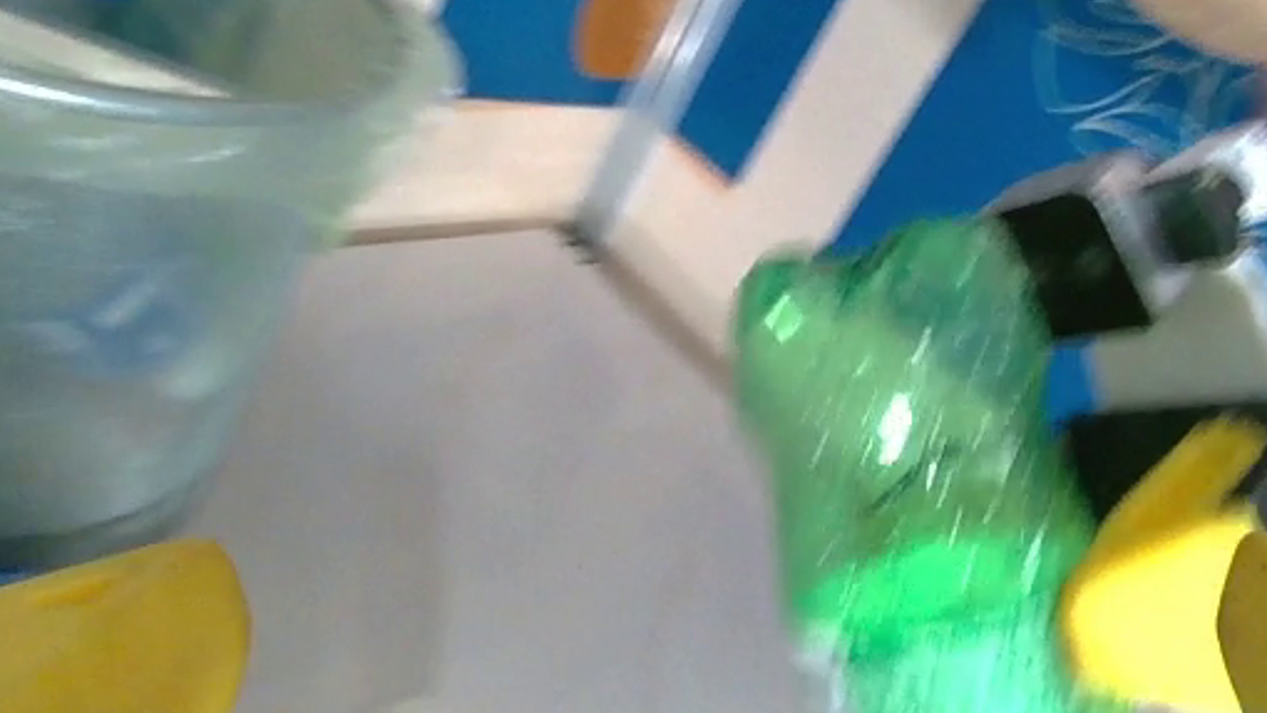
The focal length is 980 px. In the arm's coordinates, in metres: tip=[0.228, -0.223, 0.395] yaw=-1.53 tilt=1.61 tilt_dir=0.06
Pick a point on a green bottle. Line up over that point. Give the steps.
Green bottle: pixel (937, 525)
Spot straight below the gripper: below the image
Error right in the image ≈ 0.050 m
Error up in the image ≈ 0.059 m
Image right, in the arm's axes = (cos(yaw), sin(yaw)) = (cos(-1.53), sin(-1.53)) = (0.041, -0.999)
Image up, in the arm's axes = (-sin(yaw), cos(yaw)) = (0.999, 0.041)
Move = error right × image right + error up × image up = 0.050 × (0.041, -0.999) + 0.059 × (0.999, 0.041) = (0.061, -0.048) m
Target = tip + move = (0.228, -0.223) + (0.061, -0.048) = (0.289, -0.271) m
Length of the move = √(0.061² + (-0.048)²) = 0.078 m
Lined up to begin with (within 0.02 m)? 0.078 ≥ 0.02, so no
